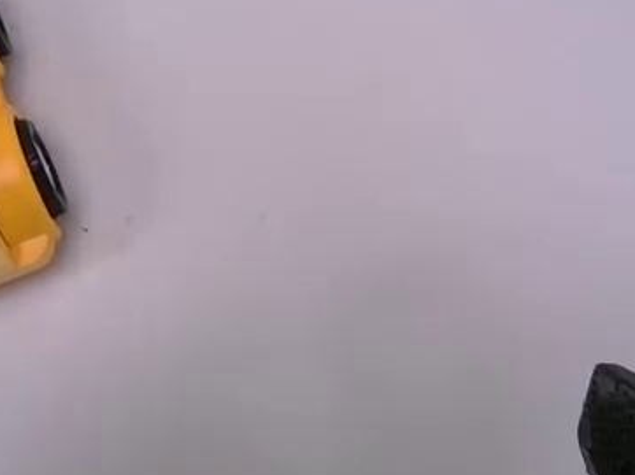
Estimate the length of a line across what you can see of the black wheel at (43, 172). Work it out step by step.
Physical span ≈ 2.4 cm
Opposite edges: (22, 120), (60, 214)
Apparent span = √((60 - 22)² + (214 - 120)²) = 101 px
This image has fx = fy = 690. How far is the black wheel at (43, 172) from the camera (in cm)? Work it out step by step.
Depth = focal length × physical span / apparent span = 690 × 2.4 / 101 = 16.4 cm
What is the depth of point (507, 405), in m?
0.178
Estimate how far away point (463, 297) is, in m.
0.185
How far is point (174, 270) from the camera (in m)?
0.182
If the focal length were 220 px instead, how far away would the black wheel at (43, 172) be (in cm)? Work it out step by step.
Depth = focal length × physical span / apparent span = 220 × 2.4 / 101 = 5.2 cm
